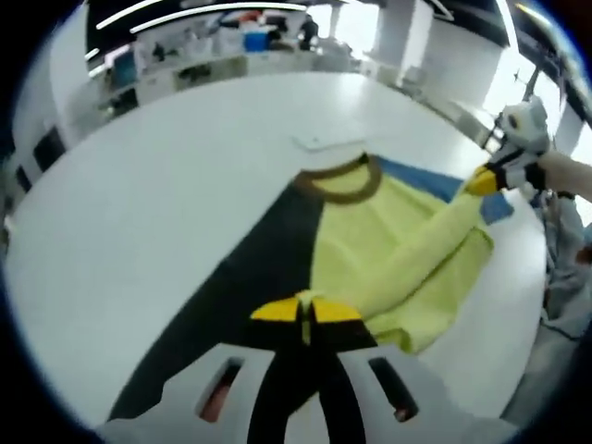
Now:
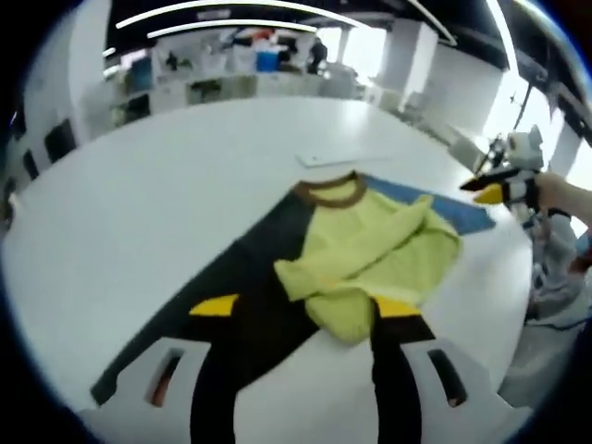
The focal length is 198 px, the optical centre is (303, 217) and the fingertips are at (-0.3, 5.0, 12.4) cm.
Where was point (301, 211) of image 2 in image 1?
[306, 209]
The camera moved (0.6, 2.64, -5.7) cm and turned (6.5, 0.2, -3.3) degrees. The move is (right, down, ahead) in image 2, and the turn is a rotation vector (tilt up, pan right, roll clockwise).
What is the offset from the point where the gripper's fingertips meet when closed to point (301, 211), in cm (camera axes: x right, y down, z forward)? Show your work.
Same point in image 1: (306, 209)
Lens distortion: small
Without the rotation = (306, 209) rotated by (-6.5, -0.2, 3.3) degrees = (305, 232)
Parallax in y = 232 - 211 = 21 px
Pixels from centre = 232 - 217 = 15 px
Depth = (focal length × move down - pixels from centre × move ahead) / parallax = (198 × 2.64 - 15 × (-5.7)) / 21 = (522.72 - (-85.5)) / 21 = 608.22 / 21 = 29.0 cm
Right of the camera = (x - centre x) × depth / focal length = (301 - 303) × 29.0 / 198 = -0.3 cm
Down from the camera = (y - centre y) × depth / focal length = (211 - 217) × 29.0 / 198 = -0.9 cm
From the fingertips = (right, down, depth) - fingertips = (-0.3, -0.9, 29.0) - (-0.3, 5.0, 12.4) = (0.0, -5.9, 16.6) cm
Between the fingers? no
